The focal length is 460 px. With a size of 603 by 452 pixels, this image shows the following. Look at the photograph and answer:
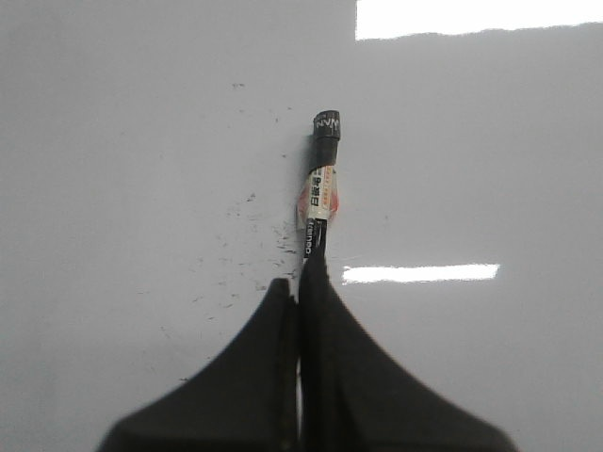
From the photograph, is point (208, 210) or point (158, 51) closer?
point (208, 210)

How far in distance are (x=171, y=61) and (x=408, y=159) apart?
0.664 feet

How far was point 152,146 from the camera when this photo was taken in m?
0.357

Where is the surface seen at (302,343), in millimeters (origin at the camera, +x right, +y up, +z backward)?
(0, -32, -107)

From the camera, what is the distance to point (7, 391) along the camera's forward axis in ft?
1.052

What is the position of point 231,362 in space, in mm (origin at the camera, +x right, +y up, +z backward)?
(-12, -27, -80)

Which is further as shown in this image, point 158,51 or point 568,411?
point 158,51

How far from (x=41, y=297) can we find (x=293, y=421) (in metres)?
0.328

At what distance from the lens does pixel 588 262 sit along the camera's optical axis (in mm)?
330

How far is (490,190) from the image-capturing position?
343 mm

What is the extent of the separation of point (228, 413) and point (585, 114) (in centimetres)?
38.0

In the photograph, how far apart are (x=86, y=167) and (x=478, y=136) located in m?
0.299

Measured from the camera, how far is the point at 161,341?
12.84 inches

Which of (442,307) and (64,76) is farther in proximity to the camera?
(64,76)

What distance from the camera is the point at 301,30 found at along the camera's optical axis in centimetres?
37.3

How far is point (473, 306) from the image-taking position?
0.325 m

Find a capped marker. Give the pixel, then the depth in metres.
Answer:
(320,193), 0.320 metres

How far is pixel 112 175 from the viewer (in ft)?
1.159
